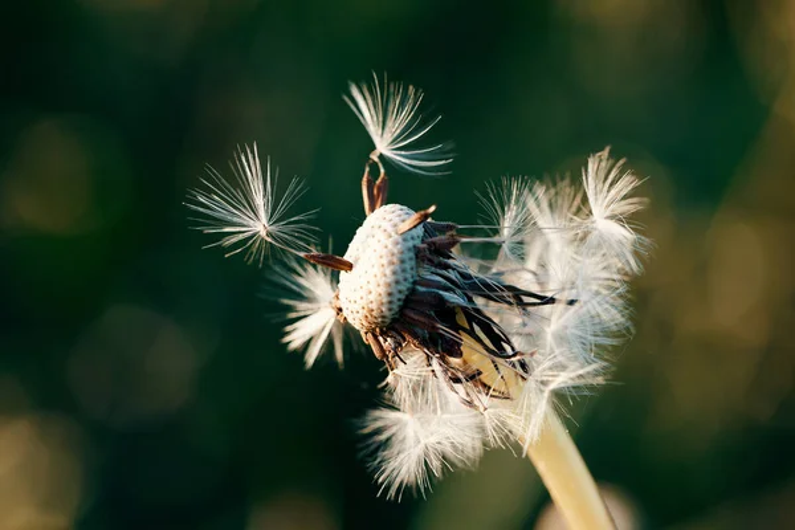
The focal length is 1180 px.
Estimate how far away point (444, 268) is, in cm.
7.8
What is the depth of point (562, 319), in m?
0.091
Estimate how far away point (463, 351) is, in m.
0.080
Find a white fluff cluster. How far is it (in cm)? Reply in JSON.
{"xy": [549, 335], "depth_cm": 8.9}
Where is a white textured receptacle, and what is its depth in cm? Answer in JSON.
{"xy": [379, 268], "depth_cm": 7.6}
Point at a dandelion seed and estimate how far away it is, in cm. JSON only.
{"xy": [252, 210], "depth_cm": 8.9}
